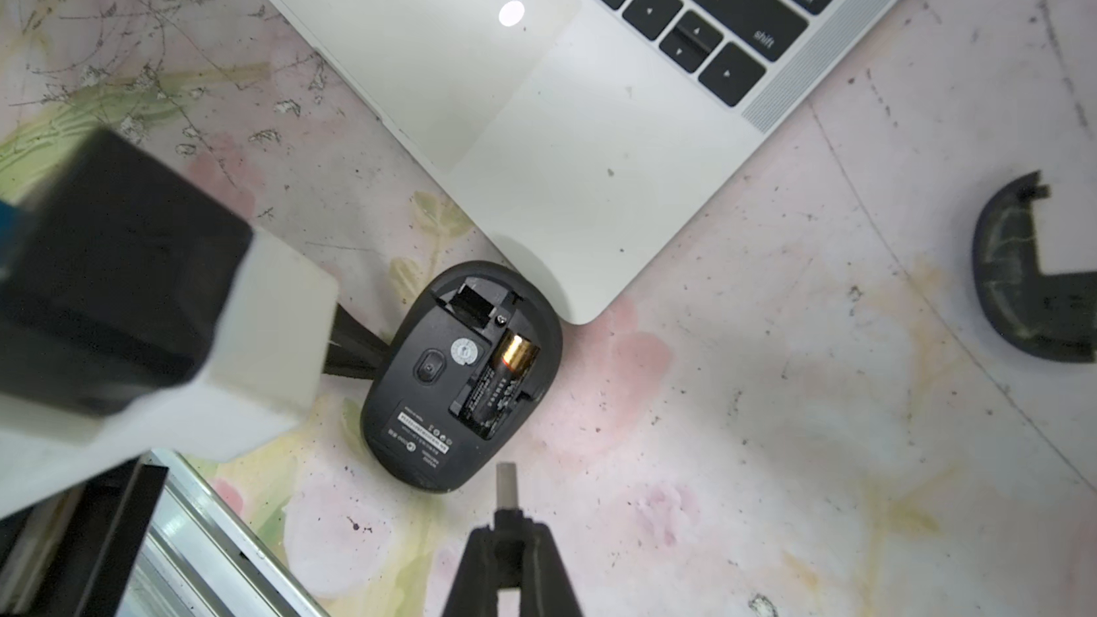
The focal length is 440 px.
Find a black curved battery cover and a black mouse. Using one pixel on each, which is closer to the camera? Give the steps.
Black curved battery cover: at (1028, 280), depth ≈ 13.7 cm
Black mouse: at (460, 375), depth ≈ 16.8 cm
Depths: 13.7 < 16.8
Answer: black curved battery cover
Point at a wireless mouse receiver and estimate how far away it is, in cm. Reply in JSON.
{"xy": [506, 492], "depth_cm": 9.5}
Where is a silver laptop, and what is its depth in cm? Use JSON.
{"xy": [563, 115], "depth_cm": 17.7}
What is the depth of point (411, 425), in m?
0.177
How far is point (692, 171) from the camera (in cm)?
16.2
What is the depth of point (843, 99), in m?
0.156
